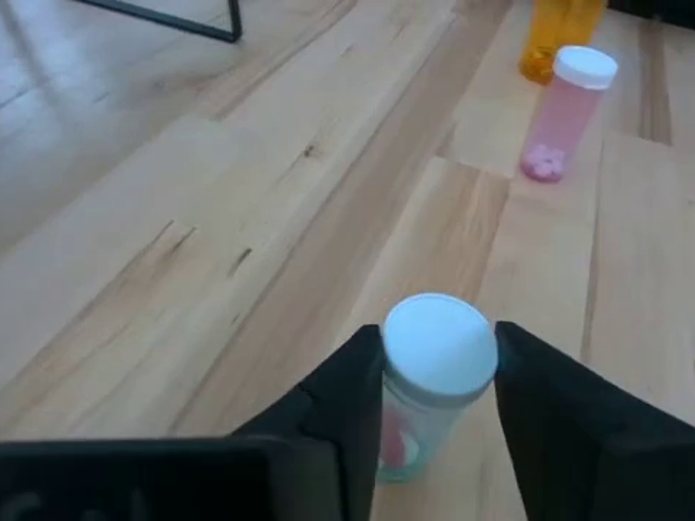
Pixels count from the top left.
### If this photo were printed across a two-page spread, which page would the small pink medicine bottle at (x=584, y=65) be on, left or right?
Right

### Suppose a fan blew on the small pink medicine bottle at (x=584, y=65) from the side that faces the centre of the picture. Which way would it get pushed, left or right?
Right

